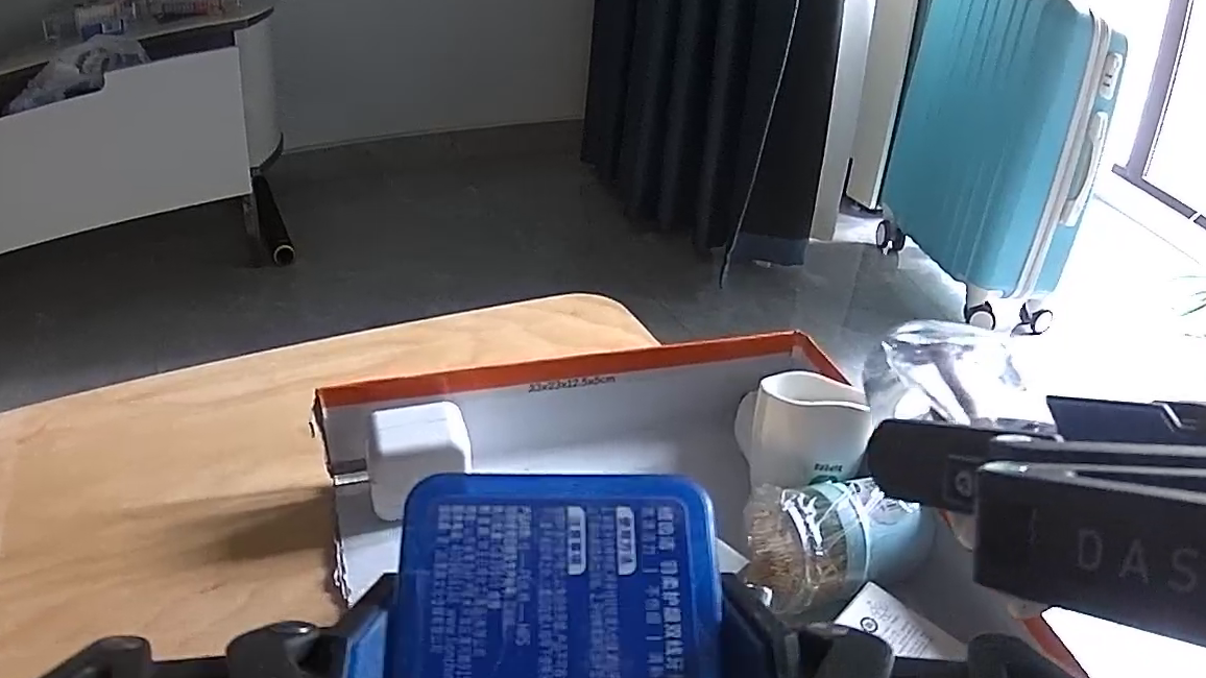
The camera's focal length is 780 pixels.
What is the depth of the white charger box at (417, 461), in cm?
30.0
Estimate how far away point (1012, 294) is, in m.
1.182
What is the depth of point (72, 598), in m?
0.265
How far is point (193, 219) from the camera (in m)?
1.360
